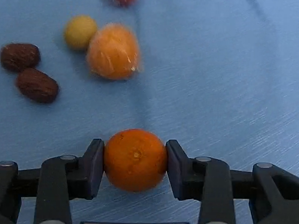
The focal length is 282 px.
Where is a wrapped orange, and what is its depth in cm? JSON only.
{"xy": [113, 52], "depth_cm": 17.2}
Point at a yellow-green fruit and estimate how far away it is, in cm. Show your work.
Location: (80, 32)
Edge pixels: (70, 48), (88, 15)
Size in the image = √((88 − 70)² + (48 − 15)²) = 38 px
True size ≈ 2.7 cm
Depth = focal length × true size / size in the image = 282 × 2.7 / 38 = 20.0 cm
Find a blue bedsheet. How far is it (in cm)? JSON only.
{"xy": [258, 60], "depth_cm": 21.2}
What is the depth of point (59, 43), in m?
0.20
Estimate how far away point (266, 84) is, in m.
0.20
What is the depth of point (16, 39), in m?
0.20
